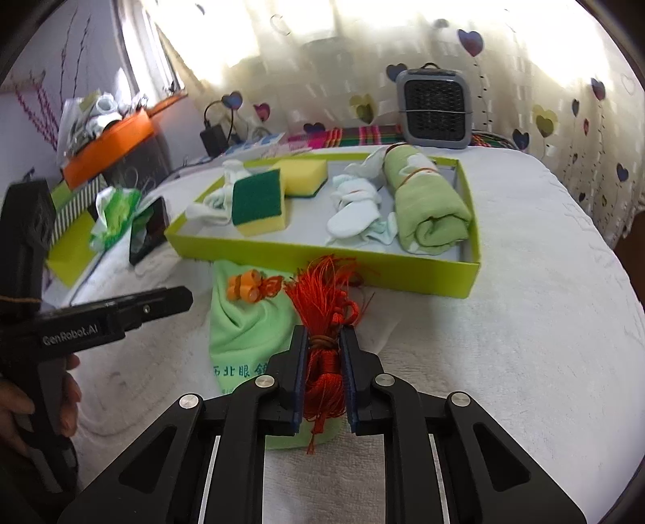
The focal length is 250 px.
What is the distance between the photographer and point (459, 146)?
306 millimetres

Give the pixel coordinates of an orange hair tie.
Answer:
(246, 286)

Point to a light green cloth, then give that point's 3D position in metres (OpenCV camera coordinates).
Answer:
[246, 327], at (-0.048, 0.037, 0.154)

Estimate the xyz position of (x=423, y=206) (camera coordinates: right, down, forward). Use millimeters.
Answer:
(67, -41, 149)

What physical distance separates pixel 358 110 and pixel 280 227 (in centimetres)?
38.2

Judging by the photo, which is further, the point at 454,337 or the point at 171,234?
the point at 171,234

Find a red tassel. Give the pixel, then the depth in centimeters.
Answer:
(327,310), 12.9 centimeters

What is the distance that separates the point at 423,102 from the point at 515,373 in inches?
14.36

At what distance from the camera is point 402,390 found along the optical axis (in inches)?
2.80

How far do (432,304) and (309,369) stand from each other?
9.0 centimetres

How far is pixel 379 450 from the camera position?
0.096 metres

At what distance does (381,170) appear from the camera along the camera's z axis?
0.700 feet

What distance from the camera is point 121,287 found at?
23.8 centimetres

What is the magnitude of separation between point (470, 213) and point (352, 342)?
12.1 centimetres

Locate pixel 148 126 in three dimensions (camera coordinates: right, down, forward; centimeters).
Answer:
(-44.3, -37.0, 44.2)

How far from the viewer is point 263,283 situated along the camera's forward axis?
6.90 inches

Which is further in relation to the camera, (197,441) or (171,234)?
(171,234)

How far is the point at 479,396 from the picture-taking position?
0.101 meters

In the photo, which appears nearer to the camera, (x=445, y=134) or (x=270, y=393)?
(x=270, y=393)

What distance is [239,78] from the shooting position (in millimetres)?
390

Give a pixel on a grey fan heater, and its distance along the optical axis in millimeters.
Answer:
(433,109), 286 millimeters

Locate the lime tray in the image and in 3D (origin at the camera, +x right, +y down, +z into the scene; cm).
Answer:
(322, 250), at (0.1, -1.2, 15.3)
